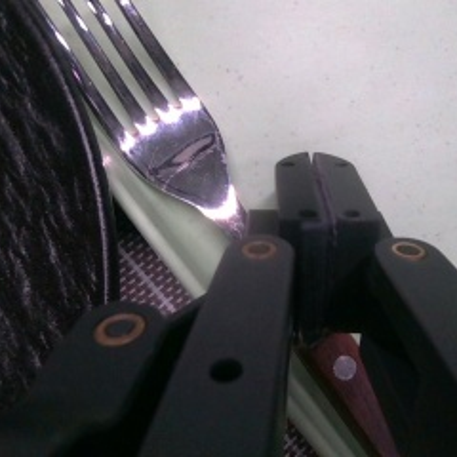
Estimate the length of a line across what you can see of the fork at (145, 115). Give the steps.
Actual size ~ 2.3 cm
Endpoints: (112, 139), (189, 86)
Size in pixels = sqrt((189 - 112)**2 + (139 - 86)**2) = 93 px
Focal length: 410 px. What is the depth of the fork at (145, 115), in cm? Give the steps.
Distance = focal length * actual size / size in pixels = 410 * 2.3 / 93 = 10.1 cm
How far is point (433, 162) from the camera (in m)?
0.11
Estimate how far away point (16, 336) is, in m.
0.08
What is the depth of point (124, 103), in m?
0.10
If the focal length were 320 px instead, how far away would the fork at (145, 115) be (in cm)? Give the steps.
Distance = focal length * actual size / size in pixels = 320 * 2.3 / 93 = 7.9 cm
